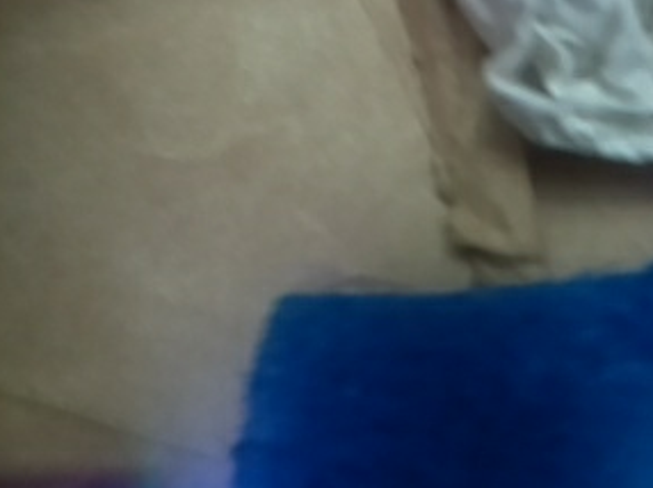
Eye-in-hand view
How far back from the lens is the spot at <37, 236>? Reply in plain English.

The distance between the lens and the spot at <37, 236> is 2.5 inches.

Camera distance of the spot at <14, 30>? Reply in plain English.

The spot at <14, 30> is at a depth of 2.5 inches.

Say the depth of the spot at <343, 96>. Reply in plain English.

Measured from the camera, the spot at <343, 96> is 2.4 inches away.

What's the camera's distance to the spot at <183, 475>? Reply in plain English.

From where the picture was taken, the spot at <183, 475> is about 2.5 inches away.

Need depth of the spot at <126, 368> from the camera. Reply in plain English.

Looking through the camera, the spot at <126, 368> is about 2.5 inches away.

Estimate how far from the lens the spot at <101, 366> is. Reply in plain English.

Looking through the camera, the spot at <101, 366> is about 2.5 inches away.

